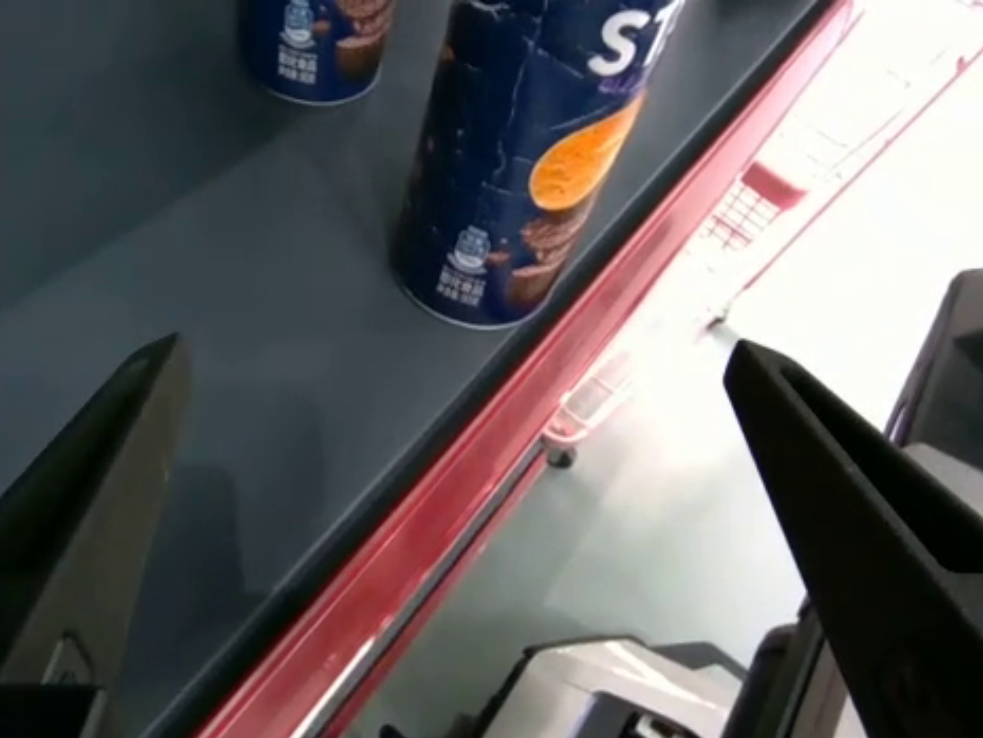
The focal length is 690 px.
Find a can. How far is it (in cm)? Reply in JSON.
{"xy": [546, 62], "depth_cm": 17.4}
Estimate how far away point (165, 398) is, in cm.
11.1
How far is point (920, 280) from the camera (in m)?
1.716
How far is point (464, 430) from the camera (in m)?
0.240
